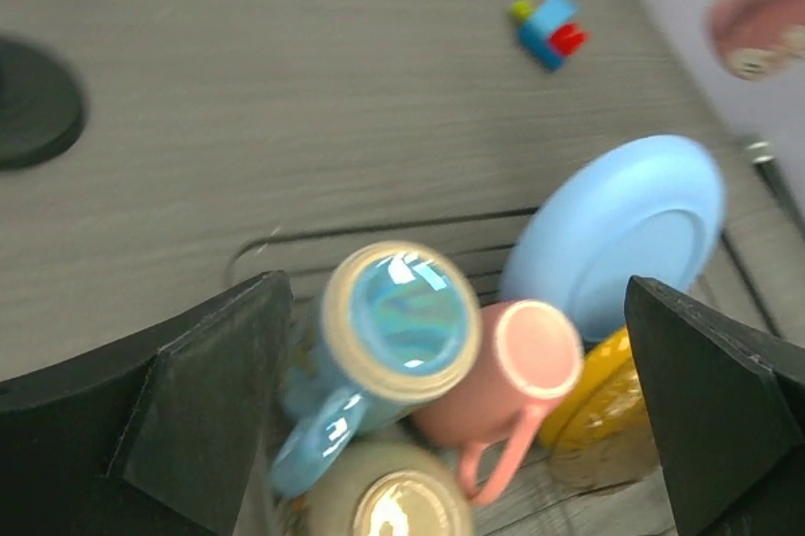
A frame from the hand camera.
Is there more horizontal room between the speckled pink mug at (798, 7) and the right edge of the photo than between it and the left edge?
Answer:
No
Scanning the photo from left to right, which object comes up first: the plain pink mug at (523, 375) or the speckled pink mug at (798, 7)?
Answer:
The plain pink mug
